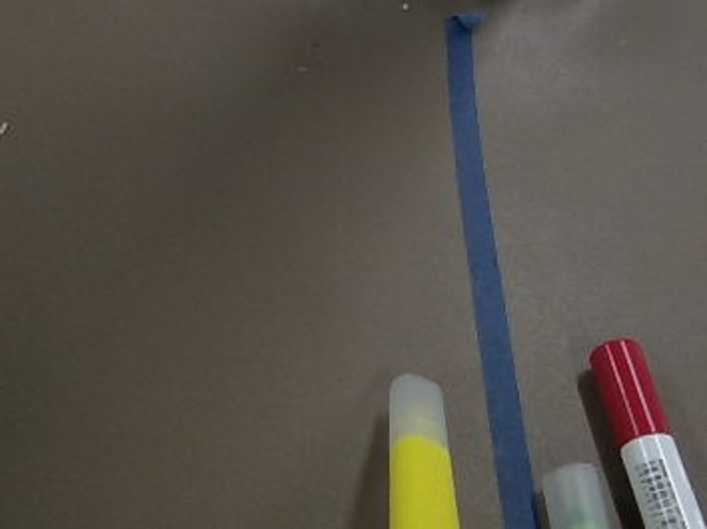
**In which direction, left or right, would the red cap at (618, 362) need to slide to be horizontally centred in this wrist-camera image?**
left

**Does the red cap at (618, 362) measure less than 3 cm in width? Yes or no?**
yes

